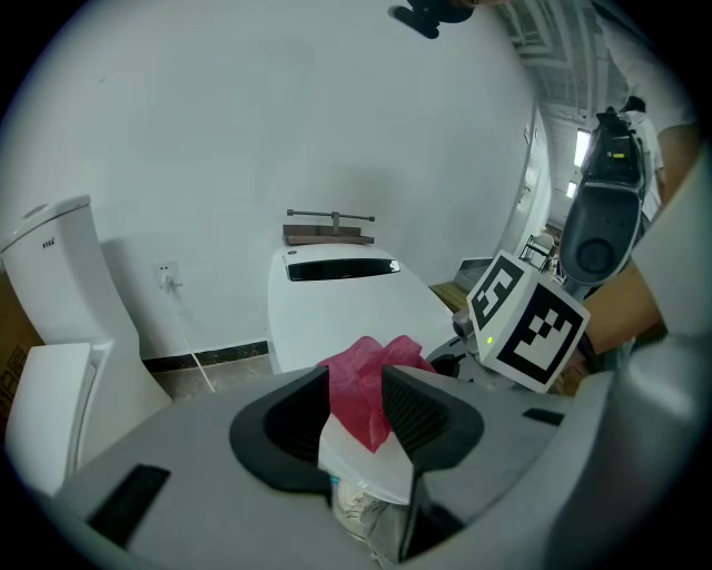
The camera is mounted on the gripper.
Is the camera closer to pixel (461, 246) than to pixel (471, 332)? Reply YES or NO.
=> NO
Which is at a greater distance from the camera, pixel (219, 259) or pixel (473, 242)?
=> pixel (473, 242)
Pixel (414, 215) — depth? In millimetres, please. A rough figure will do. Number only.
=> 732
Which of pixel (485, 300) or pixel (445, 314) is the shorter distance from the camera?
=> pixel (485, 300)
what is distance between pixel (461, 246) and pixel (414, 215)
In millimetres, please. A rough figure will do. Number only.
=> 619
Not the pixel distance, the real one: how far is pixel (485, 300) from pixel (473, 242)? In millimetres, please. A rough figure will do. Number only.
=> 1402
